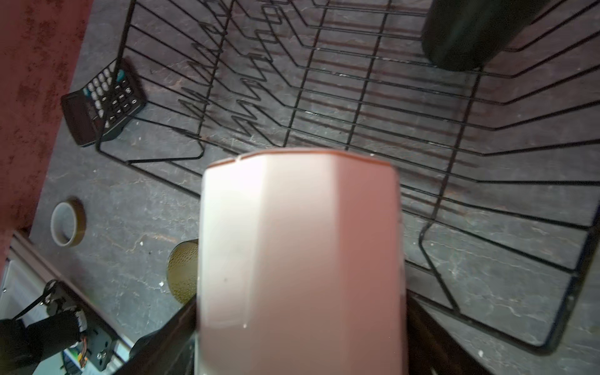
width across the calculator (mm) = 155
the dish rack depth estimate (mm) = 321
depth at the calculator (mm) = 410
